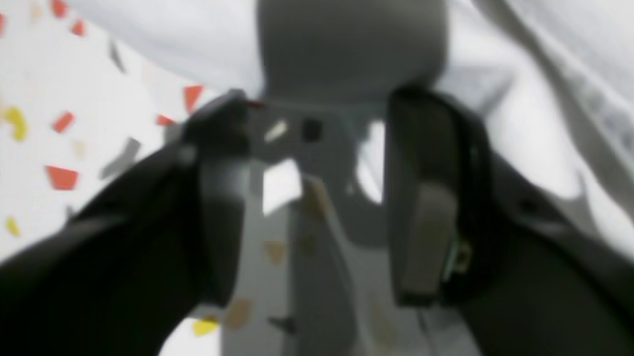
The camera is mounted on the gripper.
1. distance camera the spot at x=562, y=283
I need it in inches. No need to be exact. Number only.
3
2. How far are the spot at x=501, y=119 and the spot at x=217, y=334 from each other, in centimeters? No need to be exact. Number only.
10
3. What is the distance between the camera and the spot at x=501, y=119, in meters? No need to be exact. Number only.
0.12
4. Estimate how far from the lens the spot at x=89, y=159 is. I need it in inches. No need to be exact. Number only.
7
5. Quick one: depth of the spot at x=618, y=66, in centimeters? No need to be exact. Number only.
11
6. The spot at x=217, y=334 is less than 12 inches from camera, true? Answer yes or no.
yes
